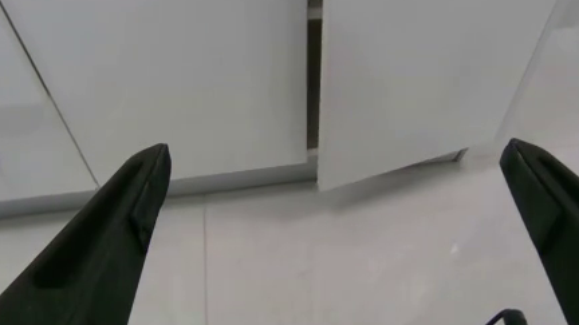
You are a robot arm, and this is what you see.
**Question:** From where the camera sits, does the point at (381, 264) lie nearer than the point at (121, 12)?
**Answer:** No

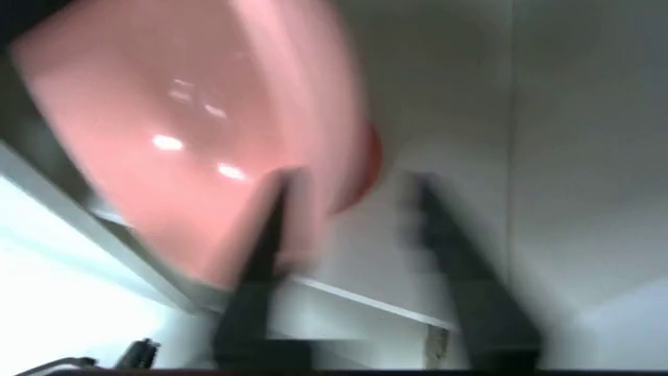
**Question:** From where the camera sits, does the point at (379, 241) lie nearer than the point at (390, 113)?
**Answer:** Yes

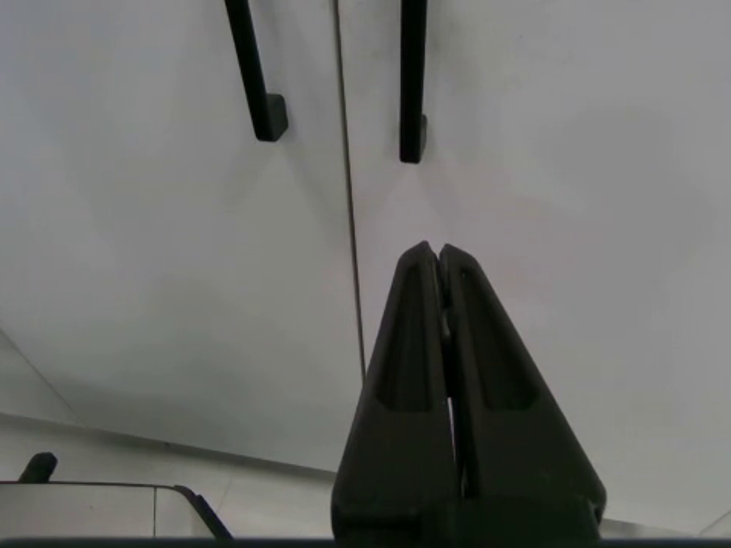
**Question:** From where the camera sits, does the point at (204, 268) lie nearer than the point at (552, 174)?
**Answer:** No

